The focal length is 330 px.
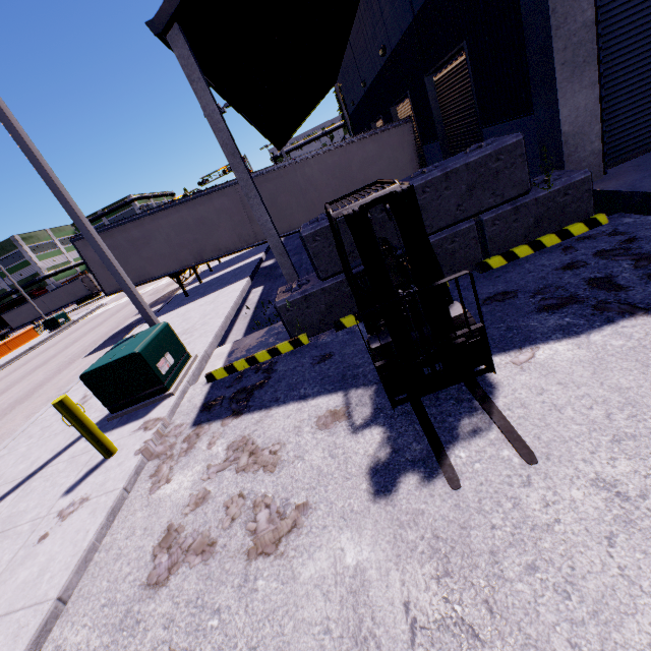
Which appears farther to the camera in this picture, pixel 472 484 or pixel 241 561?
pixel 241 561

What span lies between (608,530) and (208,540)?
328cm

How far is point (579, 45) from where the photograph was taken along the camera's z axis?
540 cm

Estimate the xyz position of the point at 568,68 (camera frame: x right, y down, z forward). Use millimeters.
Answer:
(4120, -4361, 5527)

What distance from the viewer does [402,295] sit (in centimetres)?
315

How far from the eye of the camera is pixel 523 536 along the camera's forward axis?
2213 mm

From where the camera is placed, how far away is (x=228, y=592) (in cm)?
270

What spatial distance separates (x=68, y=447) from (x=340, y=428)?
5.63 metres

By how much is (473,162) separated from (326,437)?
489 centimetres

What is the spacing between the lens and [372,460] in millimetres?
3254

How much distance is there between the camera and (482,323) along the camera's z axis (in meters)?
3.21

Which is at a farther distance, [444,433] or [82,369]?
[82,369]

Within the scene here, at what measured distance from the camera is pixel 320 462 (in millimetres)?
3504

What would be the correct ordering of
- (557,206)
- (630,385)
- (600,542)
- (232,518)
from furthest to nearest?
(557,206), (232,518), (630,385), (600,542)

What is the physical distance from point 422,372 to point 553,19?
20.7ft

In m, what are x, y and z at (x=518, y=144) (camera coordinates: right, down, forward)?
(3.10, -2.91, 5.24)

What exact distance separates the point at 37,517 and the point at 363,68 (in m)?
21.0

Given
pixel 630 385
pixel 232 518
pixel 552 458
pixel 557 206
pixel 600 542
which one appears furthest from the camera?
pixel 557 206

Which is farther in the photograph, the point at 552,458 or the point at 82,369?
the point at 82,369

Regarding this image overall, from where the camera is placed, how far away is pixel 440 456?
2.89 metres

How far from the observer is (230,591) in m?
2.70

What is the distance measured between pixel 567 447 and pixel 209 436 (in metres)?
4.31

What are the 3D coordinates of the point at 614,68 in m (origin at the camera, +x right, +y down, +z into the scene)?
(5.22, -4.64, 5.88)
